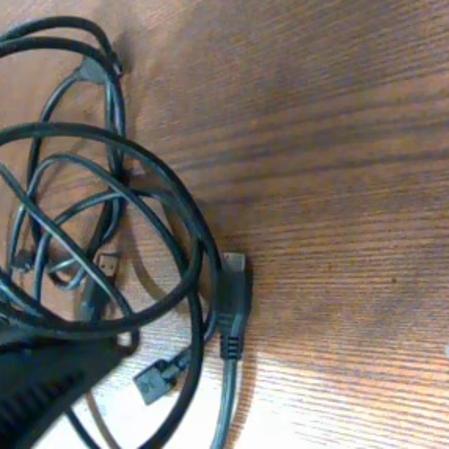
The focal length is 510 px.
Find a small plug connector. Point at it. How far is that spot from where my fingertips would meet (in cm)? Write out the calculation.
Where the fingertips would meet: pixel (202, 351), depth: about 9.5 cm
Small plug connector: pixel (233, 308), depth: about 21.7 cm
Forward = object depth - fingertip depth = 21.7 - 9.5 = 12.2 cm
Right of the fingertips: about 1.3 cm
Down from the fingertips: about 2.7 cm
Distance = sqrt(forward^2 + right^2 + down^2) = sqrt(12.2^2 + 1.3^2 + 2.7^2) = 12.6 cm
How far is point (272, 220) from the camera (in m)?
0.216
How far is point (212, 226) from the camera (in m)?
0.241
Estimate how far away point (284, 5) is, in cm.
22.0
